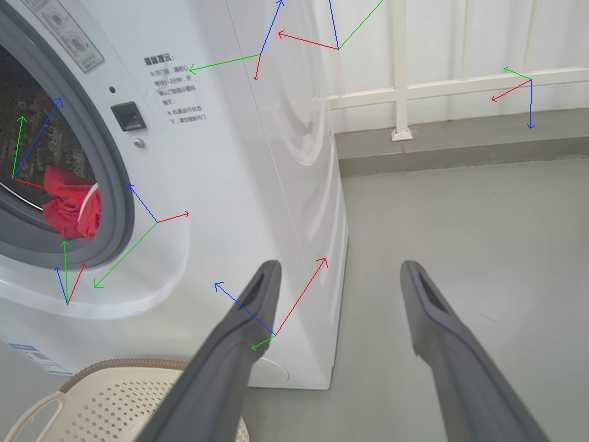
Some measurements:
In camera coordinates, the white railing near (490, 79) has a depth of 998mm.
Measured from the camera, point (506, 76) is 982mm away.
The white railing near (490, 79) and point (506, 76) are 53mm apart.
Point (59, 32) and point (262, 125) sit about 161mm from each other.
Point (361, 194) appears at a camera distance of 1028mm.
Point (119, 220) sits 347mm from the camera.
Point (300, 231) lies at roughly 375mm from the camera.
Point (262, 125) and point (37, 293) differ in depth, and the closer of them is point (262, 125).
